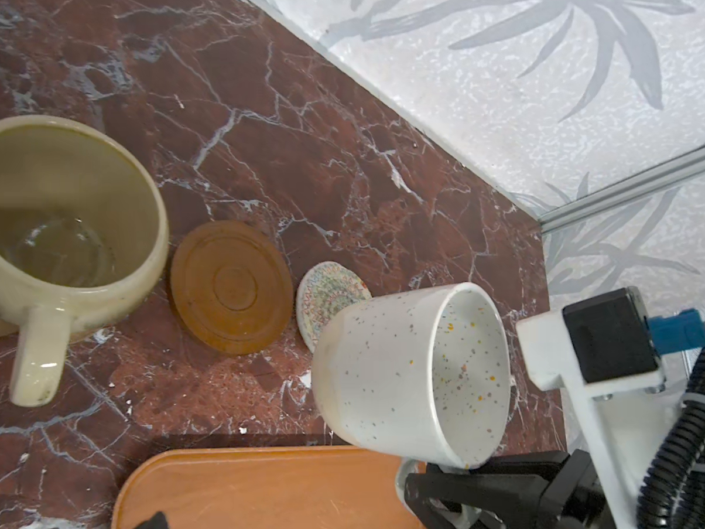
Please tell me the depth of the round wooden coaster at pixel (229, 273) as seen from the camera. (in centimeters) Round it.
34 cm.
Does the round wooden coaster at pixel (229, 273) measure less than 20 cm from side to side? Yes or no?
Yes.
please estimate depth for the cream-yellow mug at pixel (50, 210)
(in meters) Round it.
0.25 m.
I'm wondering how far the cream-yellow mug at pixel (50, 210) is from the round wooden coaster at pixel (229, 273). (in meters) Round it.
0.13 m.
